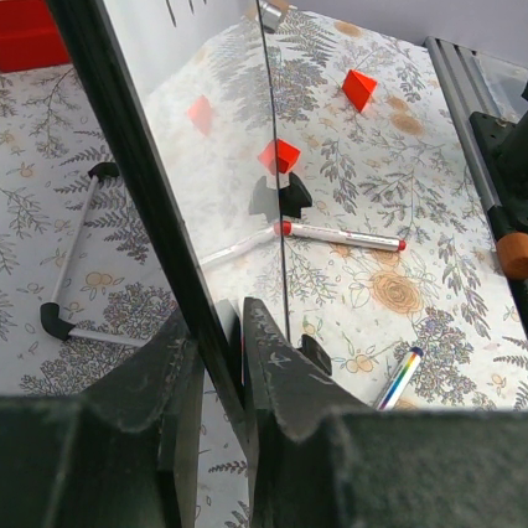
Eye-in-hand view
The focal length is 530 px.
the marker at (x=414, y=355) forward distance from tips along the approach axis (centimeters): 9.2
sideways move to the marker at (x=414, y=355) (centimeters): 12.7 right
